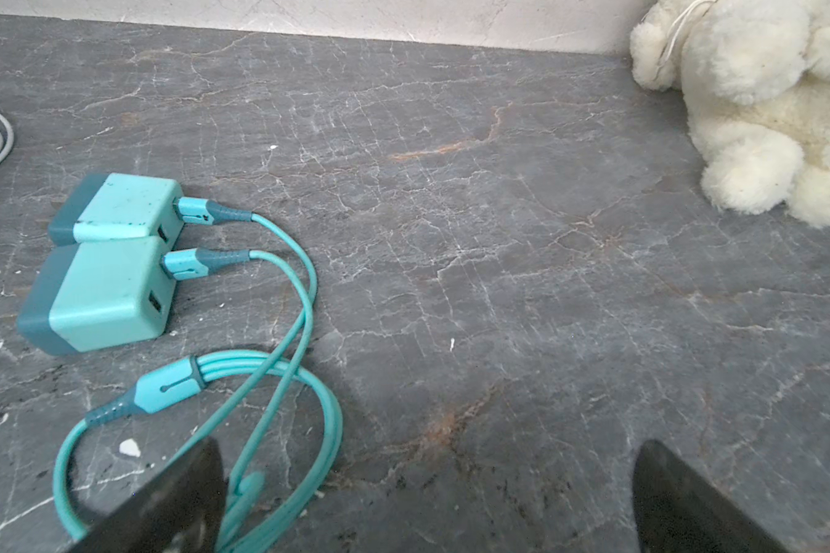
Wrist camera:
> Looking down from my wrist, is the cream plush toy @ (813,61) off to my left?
no
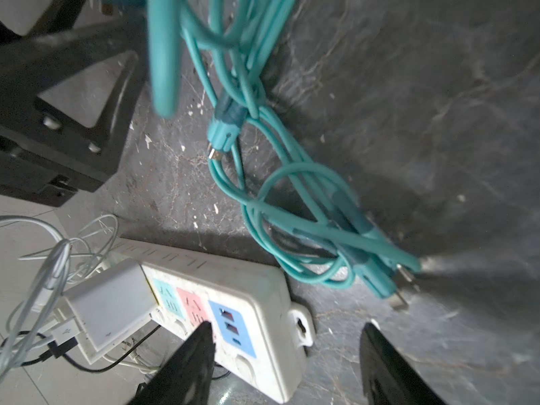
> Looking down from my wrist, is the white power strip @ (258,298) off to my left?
yes
